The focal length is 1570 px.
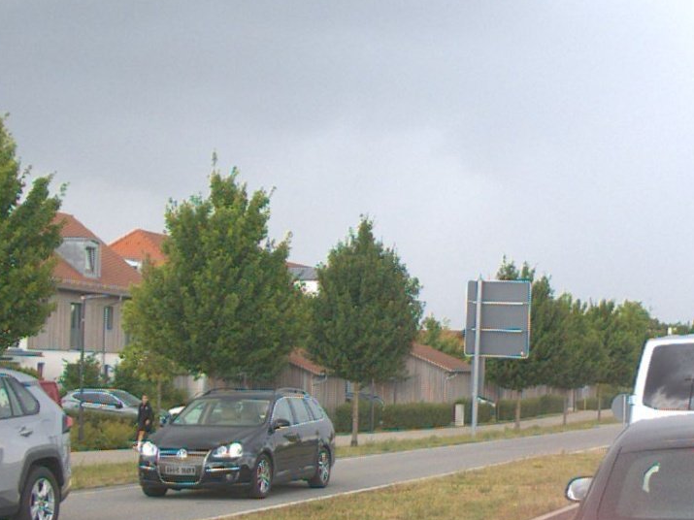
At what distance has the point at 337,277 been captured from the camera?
50.3 m

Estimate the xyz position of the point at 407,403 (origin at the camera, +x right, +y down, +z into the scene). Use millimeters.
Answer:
(2957, 6758, 77254)

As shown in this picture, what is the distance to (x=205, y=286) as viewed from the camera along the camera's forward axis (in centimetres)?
3781

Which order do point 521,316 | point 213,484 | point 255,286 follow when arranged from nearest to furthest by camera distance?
point 213,484
point 255,286
point 521,316

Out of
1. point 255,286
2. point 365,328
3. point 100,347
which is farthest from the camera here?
point 100,347

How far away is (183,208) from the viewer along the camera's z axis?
39.6 m

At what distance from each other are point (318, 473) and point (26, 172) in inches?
322

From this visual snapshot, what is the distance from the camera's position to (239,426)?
23147 mm

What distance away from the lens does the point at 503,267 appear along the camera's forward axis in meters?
73.4

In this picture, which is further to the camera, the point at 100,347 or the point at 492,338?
the point at 100,347

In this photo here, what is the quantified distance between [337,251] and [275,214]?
10749mm

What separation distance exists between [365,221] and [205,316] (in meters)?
14.0

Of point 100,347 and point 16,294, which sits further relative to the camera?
point 100,347

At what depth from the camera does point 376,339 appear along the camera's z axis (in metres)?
49.1

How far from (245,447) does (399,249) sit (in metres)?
30.3

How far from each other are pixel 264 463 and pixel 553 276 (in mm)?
52998

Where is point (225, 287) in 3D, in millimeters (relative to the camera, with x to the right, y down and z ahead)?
(-2965, 650, 38521)

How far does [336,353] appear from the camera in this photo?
49706mm

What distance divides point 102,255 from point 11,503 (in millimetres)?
65951

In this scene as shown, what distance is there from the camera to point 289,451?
22.5 m

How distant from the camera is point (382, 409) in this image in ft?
233

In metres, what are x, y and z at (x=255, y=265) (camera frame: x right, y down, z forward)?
(-2.20, 0.14, 38.21)

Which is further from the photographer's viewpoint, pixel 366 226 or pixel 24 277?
pixel 366 226
